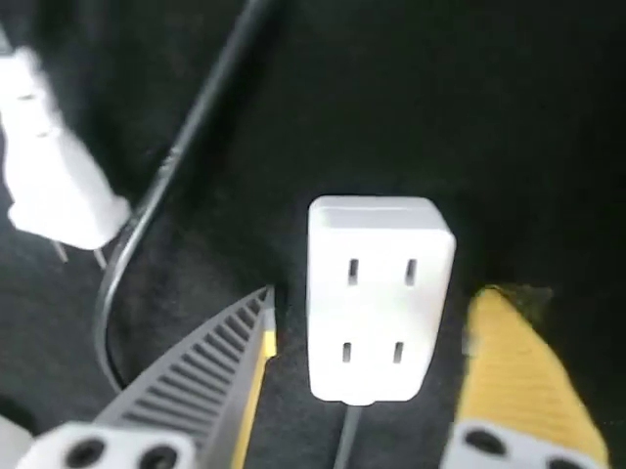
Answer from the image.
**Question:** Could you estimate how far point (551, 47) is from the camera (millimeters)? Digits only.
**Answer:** 94

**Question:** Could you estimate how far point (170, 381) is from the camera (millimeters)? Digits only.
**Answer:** 86

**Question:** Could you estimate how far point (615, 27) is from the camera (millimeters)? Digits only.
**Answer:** 92

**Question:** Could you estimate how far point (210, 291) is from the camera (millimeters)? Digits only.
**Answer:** 121

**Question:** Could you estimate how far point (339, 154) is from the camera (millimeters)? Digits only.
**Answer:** 104

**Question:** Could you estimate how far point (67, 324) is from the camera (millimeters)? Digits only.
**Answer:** 126

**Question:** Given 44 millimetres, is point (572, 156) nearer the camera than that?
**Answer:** no

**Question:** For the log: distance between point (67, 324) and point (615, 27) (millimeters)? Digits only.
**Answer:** 152

